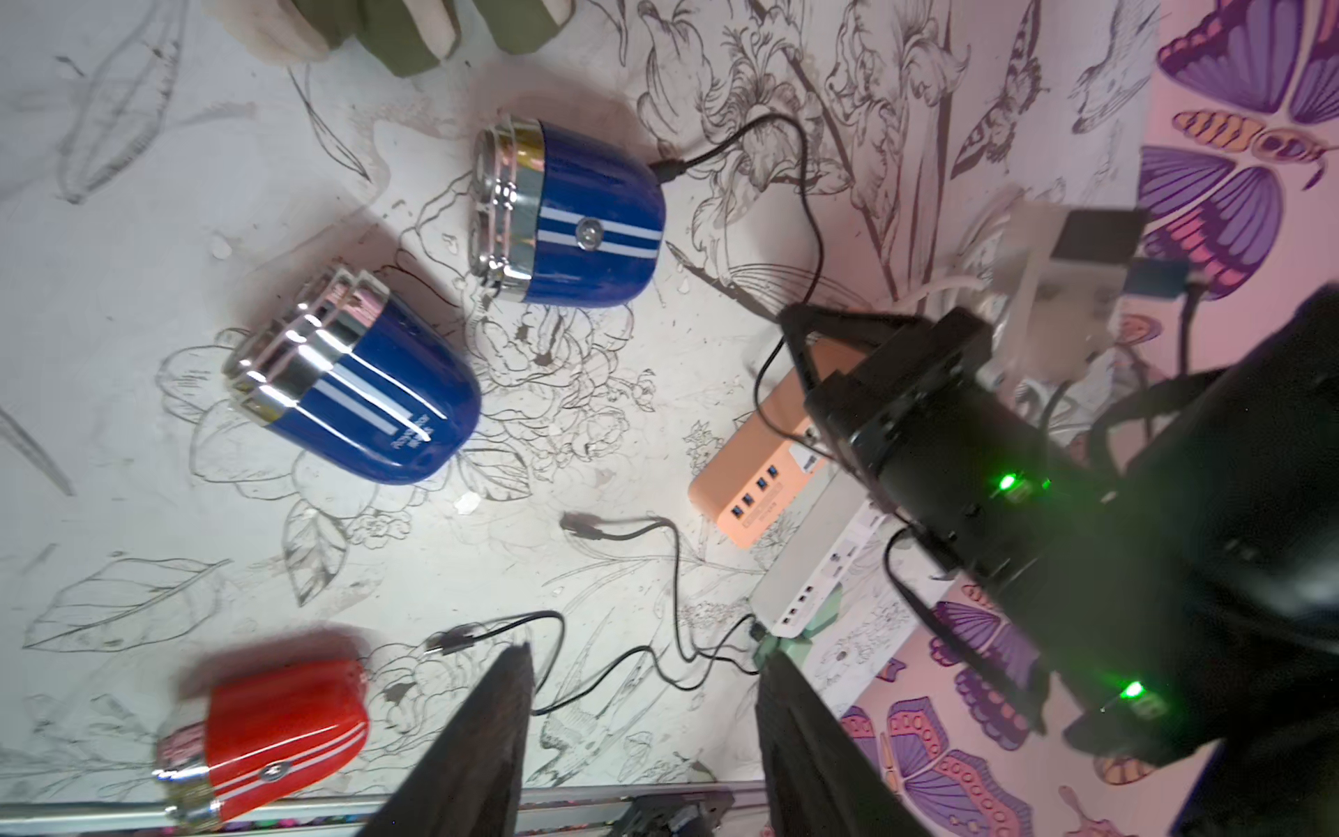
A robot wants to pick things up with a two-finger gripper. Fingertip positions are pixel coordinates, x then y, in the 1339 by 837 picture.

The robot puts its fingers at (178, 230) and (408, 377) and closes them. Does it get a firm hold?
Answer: No

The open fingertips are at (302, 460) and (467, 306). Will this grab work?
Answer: Yes

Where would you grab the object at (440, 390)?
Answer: [[294, 449], [453, 298]]

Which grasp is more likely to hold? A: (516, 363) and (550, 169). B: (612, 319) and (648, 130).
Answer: B

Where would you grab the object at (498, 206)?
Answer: [[449, 276], [650, 161]]

